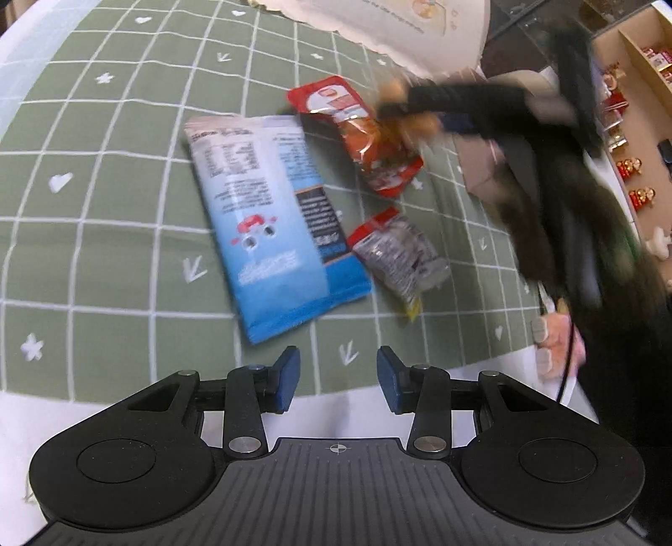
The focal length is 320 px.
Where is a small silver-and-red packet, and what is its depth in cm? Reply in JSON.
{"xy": [399, 252], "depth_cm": 23.3}
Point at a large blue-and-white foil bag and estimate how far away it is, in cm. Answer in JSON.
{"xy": [273, 235], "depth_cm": 17.7}
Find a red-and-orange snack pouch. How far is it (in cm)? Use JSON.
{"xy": [357, 130], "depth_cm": 23.5}
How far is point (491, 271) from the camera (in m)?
0.319
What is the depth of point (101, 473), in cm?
4.1
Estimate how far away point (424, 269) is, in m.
0.242
